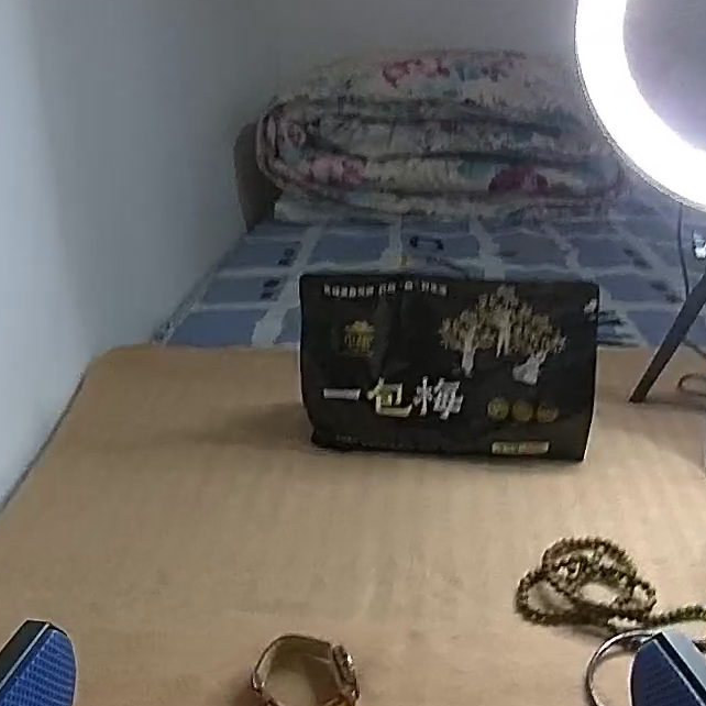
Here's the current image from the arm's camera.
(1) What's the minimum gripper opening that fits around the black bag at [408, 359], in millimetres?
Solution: Just about 140 millimetres.
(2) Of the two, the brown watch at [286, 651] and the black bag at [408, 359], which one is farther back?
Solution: The black bag lies farther out.
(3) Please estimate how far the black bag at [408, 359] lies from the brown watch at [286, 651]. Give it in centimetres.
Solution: About 25 centimetres, straight-line.
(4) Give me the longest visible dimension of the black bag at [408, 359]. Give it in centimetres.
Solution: It's 23 centimetres long.
